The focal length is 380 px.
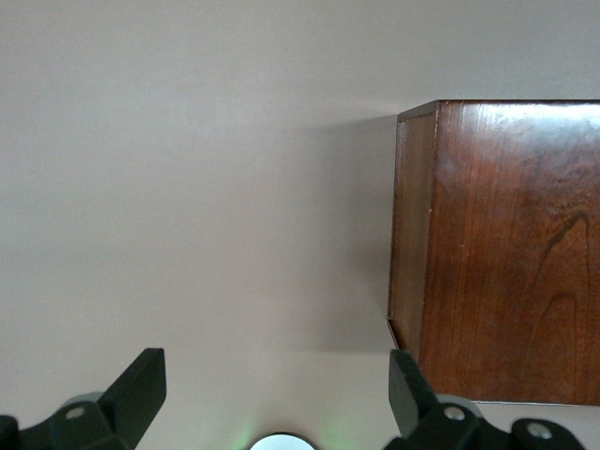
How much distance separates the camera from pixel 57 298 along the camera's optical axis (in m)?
0.687

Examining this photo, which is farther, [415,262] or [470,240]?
[415,262]

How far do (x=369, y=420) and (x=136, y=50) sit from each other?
75.0cm

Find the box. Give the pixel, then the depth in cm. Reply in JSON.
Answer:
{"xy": [514, 252], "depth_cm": 40.9}

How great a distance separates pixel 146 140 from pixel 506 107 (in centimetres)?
51.7

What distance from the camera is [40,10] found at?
0.589 m

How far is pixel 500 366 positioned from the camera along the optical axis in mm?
438

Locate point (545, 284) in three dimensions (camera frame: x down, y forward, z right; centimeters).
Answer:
(6.5, 41.4, 26.9)

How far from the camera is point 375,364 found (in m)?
0.676

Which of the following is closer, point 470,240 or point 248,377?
point 470,240

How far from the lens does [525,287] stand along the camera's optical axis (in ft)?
1.364

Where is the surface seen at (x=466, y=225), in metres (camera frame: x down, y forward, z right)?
(0.000, 0.406, 0.178)

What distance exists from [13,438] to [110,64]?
0.626 m

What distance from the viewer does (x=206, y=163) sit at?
0.622 metres

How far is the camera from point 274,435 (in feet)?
2.329

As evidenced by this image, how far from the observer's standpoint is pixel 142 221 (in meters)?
0.648

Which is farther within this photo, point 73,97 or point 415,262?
point 73,97

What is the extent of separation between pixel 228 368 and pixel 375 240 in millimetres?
355
